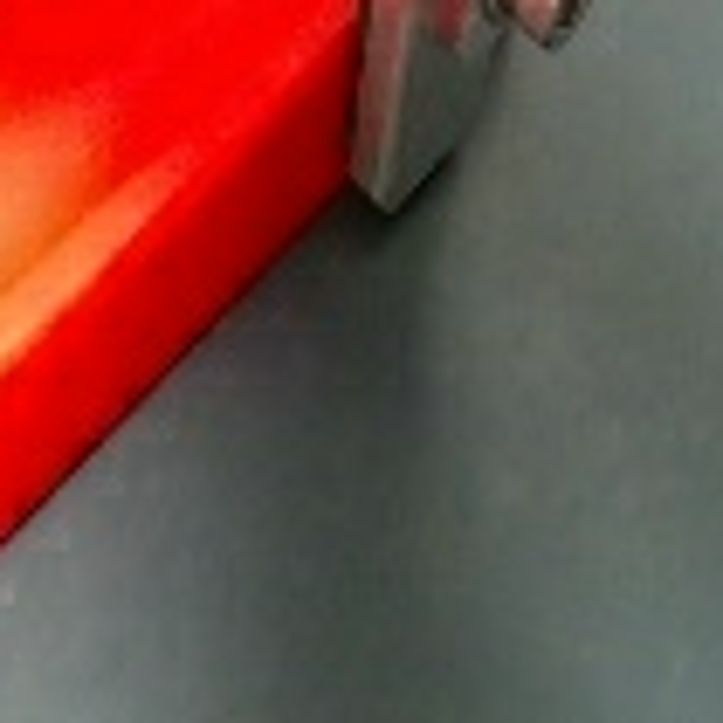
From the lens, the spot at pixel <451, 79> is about 5.4 inches away.
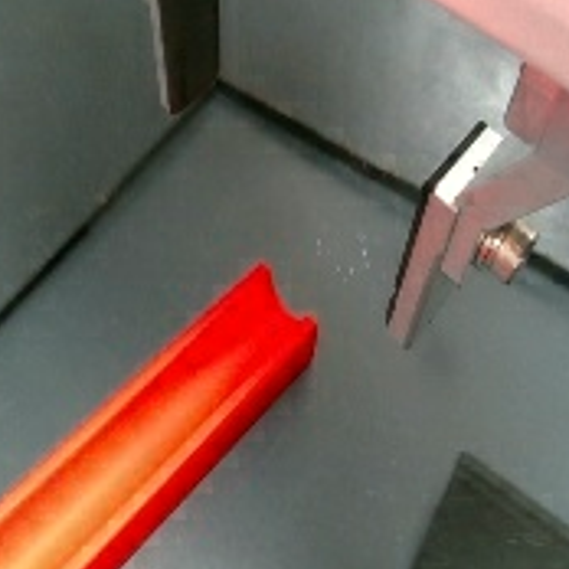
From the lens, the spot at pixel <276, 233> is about 11.3 inches away.
